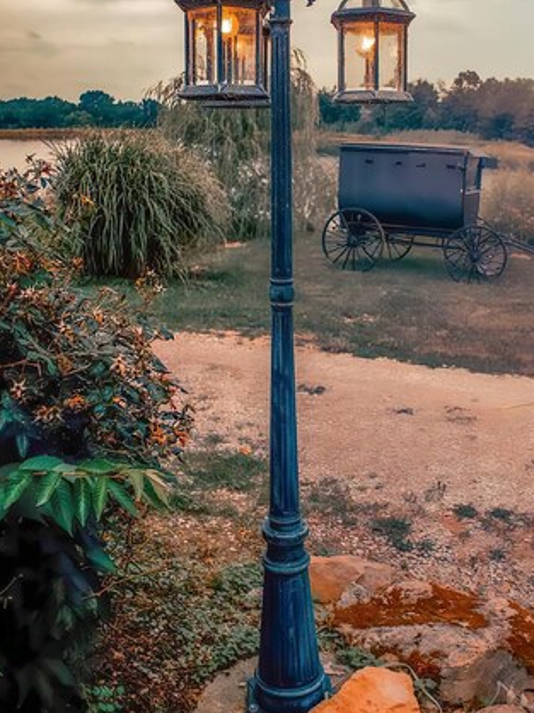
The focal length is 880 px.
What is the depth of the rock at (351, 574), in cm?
400.4
